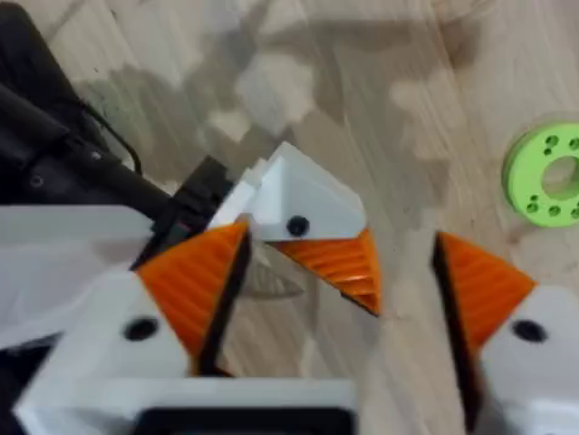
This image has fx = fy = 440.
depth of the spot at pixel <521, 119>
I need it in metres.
0.352 m or so.
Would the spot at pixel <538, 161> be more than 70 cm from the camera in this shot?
Nope
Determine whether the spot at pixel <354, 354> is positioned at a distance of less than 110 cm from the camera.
Yep
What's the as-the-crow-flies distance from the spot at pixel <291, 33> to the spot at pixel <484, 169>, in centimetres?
Somewhere around 19.8 cm.
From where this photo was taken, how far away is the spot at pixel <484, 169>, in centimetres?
Maybe 36.9 cm.
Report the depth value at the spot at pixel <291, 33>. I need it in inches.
13.7 in, roughly.
